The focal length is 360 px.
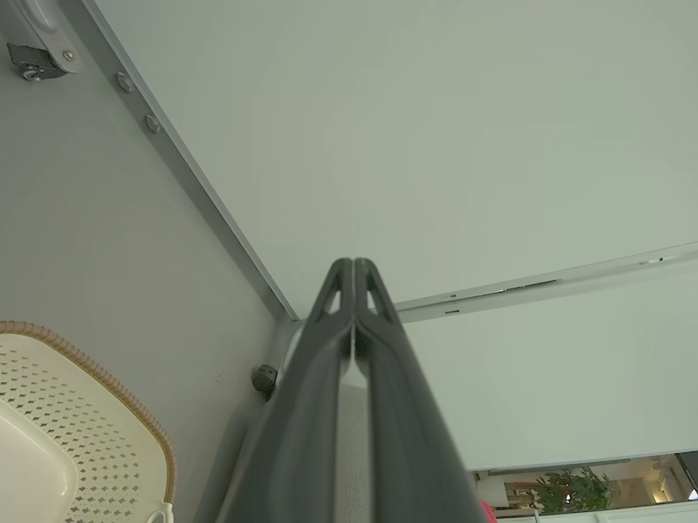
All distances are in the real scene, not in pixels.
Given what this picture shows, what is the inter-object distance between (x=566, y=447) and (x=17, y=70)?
1.704m

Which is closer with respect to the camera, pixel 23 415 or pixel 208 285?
pixel 23 415

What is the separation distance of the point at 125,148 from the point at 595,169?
83.0 centimetres

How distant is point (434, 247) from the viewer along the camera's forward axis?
30.17 inches

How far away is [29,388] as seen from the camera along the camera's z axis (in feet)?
1.123

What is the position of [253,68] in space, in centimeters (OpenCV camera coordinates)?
(-15.3, -31.0, 55.9)

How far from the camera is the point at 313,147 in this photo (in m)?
0.639

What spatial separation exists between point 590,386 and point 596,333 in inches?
9.03

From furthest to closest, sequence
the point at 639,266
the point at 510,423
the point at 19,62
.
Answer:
the point at 510,423, the point at 639,266, the point at 19,62

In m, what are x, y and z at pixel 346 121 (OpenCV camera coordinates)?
(-0.004, -0.239, 0.606)

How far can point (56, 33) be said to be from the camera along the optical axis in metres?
0.445

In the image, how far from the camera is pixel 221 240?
2.677 ft

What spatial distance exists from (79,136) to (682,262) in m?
1.140

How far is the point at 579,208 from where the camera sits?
2.223 feet

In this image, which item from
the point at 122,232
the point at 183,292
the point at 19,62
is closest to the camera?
the point at 19,62

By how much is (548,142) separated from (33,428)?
817mm

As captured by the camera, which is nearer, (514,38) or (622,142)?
(514,38)

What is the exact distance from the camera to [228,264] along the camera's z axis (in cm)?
82.5

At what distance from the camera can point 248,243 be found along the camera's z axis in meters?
0.791

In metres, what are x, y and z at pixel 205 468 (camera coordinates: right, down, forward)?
(-0.253, 0.366, 0.629)

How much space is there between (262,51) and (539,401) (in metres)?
1.158

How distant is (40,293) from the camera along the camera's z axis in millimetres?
432

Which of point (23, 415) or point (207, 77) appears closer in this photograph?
point (23, 415)
